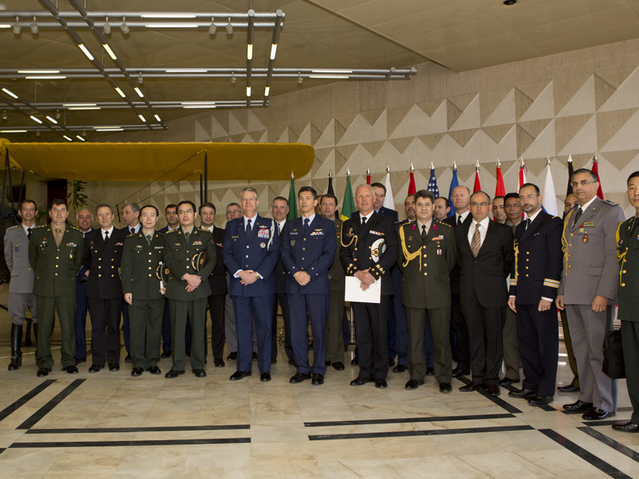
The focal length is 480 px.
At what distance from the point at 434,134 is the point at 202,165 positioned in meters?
3.90

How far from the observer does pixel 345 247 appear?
14.2 feet

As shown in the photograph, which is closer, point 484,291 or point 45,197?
point 484,291

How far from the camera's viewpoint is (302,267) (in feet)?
13.9

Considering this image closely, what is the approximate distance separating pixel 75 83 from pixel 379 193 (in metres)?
7.32

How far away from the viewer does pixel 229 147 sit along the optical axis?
5963 millimetres

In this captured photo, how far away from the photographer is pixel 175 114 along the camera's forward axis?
11.5 m

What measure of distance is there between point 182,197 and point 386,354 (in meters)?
8.98

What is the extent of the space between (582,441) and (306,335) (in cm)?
215

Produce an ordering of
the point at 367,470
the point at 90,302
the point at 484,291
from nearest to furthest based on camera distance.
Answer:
the point at 367,470, the point at 484,291, the point at 90,302

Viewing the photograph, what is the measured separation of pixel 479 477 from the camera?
2.50m

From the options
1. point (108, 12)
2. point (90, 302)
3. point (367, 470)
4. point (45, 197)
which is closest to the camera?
point (367, 470)

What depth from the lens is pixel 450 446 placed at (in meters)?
2.88

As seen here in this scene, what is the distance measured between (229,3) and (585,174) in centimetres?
511

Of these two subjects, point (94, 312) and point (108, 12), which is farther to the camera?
point (108, 12)

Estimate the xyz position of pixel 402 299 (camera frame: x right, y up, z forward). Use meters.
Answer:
(0.70, -0.51, 4.20)

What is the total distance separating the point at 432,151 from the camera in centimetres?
814

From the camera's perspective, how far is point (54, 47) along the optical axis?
7.52m

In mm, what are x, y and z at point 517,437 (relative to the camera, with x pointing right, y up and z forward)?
(1183, -1191, 3031)

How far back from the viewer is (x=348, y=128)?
9.09m

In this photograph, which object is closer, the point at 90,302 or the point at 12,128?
the point at 90,302

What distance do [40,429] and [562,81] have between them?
7.45 m

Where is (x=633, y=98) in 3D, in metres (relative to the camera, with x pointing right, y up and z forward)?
(4.05, 1.83, 6.53)
